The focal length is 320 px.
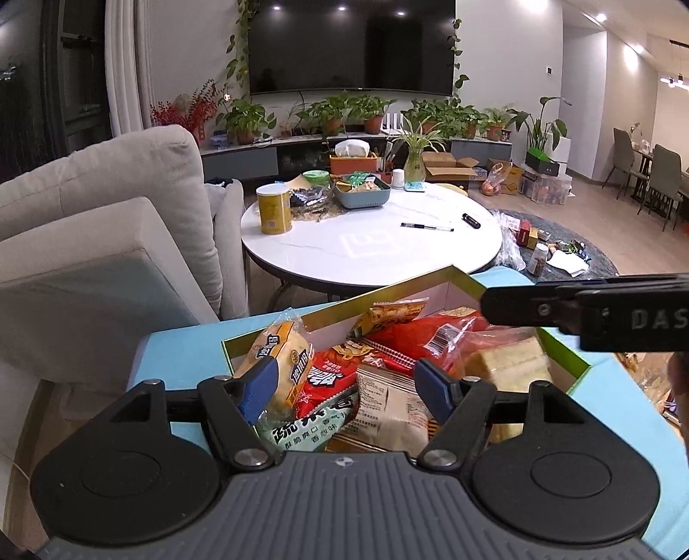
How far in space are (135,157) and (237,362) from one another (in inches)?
11.27

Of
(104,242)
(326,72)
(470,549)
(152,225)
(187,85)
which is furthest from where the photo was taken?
(326,72)

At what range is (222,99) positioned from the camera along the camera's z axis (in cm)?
182.6

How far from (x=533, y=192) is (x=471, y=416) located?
2830 mm

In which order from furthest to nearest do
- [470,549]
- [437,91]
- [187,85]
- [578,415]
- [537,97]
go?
[537,97]
[437,91]
[187,85]
[578,415]
[470,549]

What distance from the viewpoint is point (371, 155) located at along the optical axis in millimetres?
1151

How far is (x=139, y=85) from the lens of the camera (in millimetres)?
1486

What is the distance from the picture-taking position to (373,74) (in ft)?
6.57

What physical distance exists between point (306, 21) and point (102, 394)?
2.40 m

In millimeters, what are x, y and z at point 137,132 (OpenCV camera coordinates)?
(-280, -211, 332)

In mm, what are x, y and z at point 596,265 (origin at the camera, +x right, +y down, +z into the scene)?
(855, -81, 849)

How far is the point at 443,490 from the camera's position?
50 mm

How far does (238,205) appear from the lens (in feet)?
2.75

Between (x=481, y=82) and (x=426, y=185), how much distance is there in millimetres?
1986

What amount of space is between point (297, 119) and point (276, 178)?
0.47 meters

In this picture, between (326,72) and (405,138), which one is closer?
(405,138)

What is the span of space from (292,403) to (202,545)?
200 mm

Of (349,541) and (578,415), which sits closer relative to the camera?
(349,541)

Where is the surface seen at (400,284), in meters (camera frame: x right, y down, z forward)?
(0.060, -0.005, 0.342)

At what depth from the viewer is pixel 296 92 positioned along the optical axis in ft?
6.56

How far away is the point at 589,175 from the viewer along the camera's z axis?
3.14 metres

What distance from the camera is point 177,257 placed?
0.39 metres
